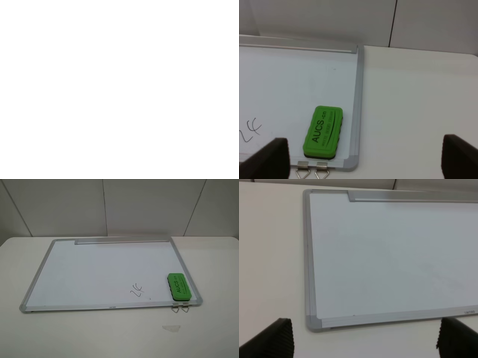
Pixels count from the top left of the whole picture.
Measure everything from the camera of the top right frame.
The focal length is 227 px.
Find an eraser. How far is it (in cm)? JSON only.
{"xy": [323, 131], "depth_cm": 42.1}
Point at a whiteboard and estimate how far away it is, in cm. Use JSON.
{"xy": [295, 74], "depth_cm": 54.8}
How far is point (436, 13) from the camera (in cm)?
57.1
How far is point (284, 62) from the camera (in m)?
0.577
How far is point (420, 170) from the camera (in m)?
0.396
